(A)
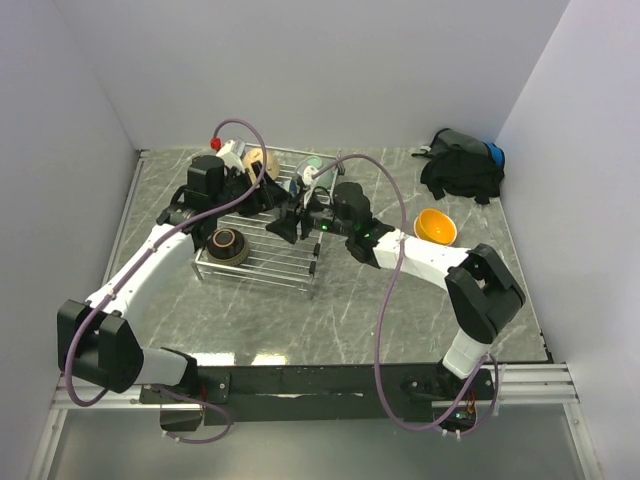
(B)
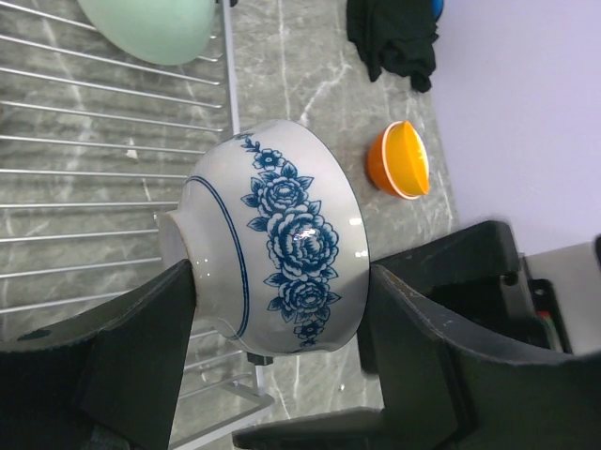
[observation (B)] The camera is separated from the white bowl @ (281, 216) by 132 millimetres.
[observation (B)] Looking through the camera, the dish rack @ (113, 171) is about 330 millimetres away.
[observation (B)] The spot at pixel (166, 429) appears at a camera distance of 115 millimetres.
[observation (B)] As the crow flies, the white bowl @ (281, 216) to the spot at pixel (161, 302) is 49 millimetres.
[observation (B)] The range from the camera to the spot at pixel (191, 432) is 351 millimetres.
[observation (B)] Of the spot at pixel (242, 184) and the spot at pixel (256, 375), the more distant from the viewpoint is the spot at pixel (256, 375).
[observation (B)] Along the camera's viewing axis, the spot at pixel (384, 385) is 120 millimetres out.
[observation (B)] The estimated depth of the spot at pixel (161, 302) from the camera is 109 millimetres.
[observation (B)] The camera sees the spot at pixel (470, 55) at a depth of 687 millimetres.
